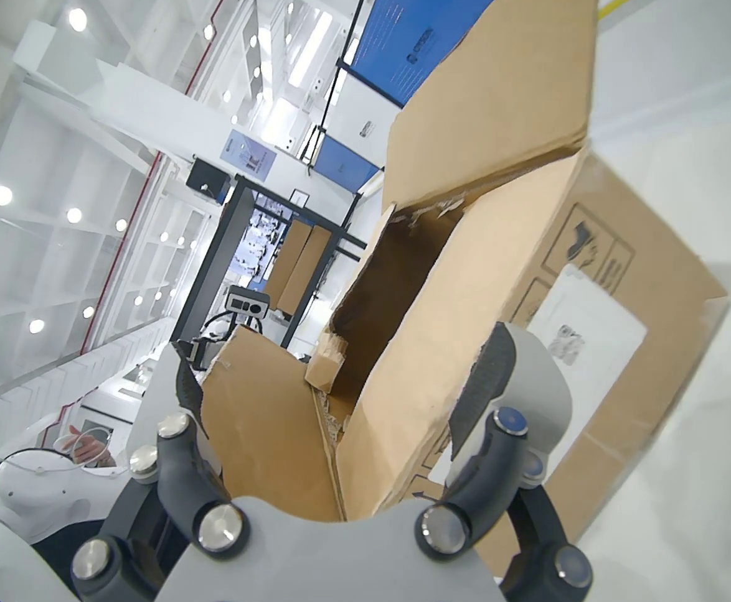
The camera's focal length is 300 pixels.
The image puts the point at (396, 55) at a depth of 7.5 feet.
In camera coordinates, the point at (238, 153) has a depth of 12.2 feet.
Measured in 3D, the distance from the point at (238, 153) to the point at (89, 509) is 13.6 feet.
